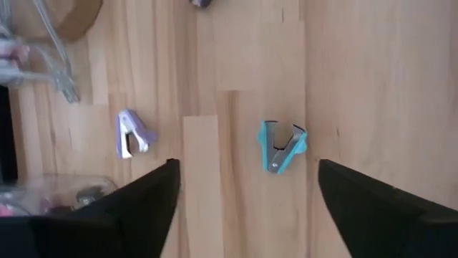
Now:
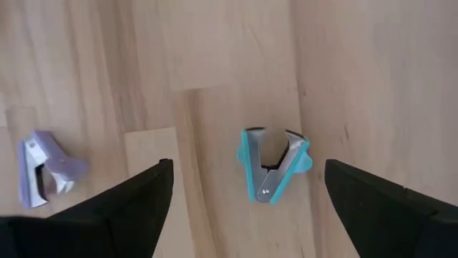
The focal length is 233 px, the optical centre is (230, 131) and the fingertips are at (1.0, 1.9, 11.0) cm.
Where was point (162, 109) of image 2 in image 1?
[210, 102]
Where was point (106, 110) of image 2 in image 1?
[172, 99]
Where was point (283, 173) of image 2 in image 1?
[287, 153]
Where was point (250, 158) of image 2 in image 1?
[266, 141]
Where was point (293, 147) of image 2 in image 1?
[296, 136]
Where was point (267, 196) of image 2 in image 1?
[275, 169]
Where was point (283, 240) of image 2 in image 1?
[284, 201]
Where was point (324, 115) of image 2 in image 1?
[322, 116]
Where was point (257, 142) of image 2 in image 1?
[272, 131]
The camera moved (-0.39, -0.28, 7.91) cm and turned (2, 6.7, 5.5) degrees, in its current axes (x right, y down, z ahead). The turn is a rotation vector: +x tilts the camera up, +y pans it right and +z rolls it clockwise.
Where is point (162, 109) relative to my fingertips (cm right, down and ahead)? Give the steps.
In image 1: (210, 102)
Lens distortion: small
Corrected for the turn = (210, 102) rotated by (-2, -6.7, -5.5) degrees = (180, 113)
Disparity in x = 180 - 162 = 18 px
Pixels from centre = 180 - 230 = -50 px
Depth = (focal length * move right - pixels from centre * move ahead) / disparity = (233 * (-0.39) - (-50) * 7.91) / 18 = (-90.87 - (-395.5)) / 18 = 304.63 / 18 = 16.9 cm
Right of the camera = (x - centre x) * depth / focal length = (162 - 230) * 16.9 / 233 = -4.9 cm
Down from the camera = (y - centre y) * depth / focal length = (109 - 131) * 16.9 / 233 = -1.6 cm
From the fingertips = (right, down, depth) - fingertips = (-4.9, -1.6, 16.9) - (1.0, 1.9, 11.0) = (-5.9, -3.5, 5.9) cm
Is that point where the fingertips would close? no
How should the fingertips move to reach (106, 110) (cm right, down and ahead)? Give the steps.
In image 1: (172, 99)
Lens distortion: small
Corrected for the turn = (172, 99) rotated by (-2, -6.7, -5.5) degrees = (140, 113)
Disparity in x = 140 - 106 = 34 px
Pixels from centre = 140 - 230 = -90 px
Depth = (focal length * move right - pixels from centre * move ahead) / disparity = (233 * (-0.39) - (-90) * 7.91) / 34 = (-90.87 - (-711.9)) / 34 = 621.03 / 34 = 18.3 cm
Right of the camera: about -9.9 cm
Down from the camera: about -1.7 cm
From the fingertips = (right, down, depth) - fingertips = (-9.9, -1.7, 18.3) - (1.0, 1.9, 11.0) = (-10.9, -3.6, 7.3) cm
Is that point where the fingertips would close? no
